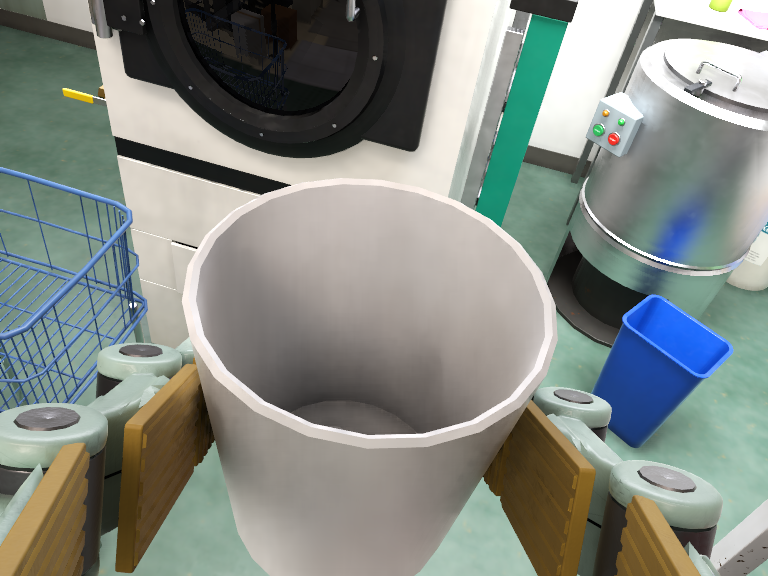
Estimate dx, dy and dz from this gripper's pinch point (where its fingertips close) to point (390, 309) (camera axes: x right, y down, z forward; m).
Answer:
(0.012, -0.029, 0.017)

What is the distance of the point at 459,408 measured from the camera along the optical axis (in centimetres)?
20.9

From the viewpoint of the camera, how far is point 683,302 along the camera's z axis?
7.272ft

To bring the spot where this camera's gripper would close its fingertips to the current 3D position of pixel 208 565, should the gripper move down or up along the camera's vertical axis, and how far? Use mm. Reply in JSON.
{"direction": "down", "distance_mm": 688}

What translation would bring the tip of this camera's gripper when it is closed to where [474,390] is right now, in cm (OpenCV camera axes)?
(3.8, -0.4, 0.2)

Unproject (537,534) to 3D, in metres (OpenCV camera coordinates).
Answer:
(0.036, 0.057, 0.146)

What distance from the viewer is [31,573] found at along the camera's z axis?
8.1 centimetres

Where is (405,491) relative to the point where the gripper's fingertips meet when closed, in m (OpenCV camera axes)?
(0.014, 0.008, -0.059)

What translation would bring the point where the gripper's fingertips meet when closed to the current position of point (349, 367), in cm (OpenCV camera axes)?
(-0.3, -0.7, 3.7)

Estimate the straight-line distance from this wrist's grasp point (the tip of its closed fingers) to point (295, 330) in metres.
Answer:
0.034

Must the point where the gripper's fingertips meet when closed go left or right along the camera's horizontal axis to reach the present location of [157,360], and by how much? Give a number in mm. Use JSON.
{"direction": "left", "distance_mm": 49}

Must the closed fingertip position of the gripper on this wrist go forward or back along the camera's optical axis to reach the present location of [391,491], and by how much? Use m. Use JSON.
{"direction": "back", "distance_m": 0.059}

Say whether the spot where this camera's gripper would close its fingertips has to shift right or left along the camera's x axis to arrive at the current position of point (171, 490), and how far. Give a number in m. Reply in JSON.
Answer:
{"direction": "left", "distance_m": 0.041}

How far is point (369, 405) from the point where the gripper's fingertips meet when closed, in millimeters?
50

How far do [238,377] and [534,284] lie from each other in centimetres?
9.5

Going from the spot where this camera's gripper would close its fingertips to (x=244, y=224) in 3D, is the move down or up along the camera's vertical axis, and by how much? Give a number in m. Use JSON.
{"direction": "up", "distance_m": 0.054}

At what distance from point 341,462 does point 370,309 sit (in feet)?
0.301

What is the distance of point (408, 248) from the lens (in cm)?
19.6

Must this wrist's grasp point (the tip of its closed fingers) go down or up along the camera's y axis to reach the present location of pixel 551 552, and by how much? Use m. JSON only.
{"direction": "down", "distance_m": 0.021}

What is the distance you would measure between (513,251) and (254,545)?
11.6 cm
